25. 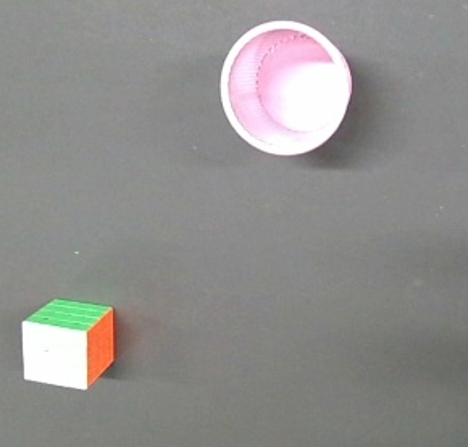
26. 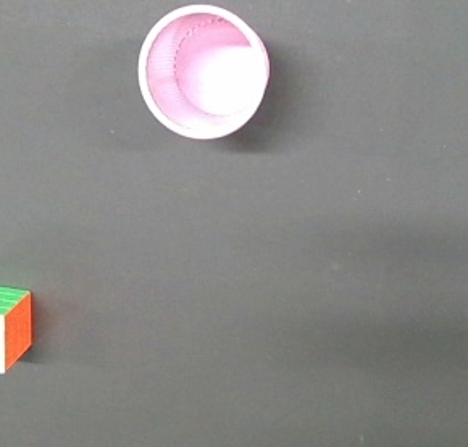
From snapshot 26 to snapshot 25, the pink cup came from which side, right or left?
left
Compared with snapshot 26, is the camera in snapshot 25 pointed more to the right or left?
left
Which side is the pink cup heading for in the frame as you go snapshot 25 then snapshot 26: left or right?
left
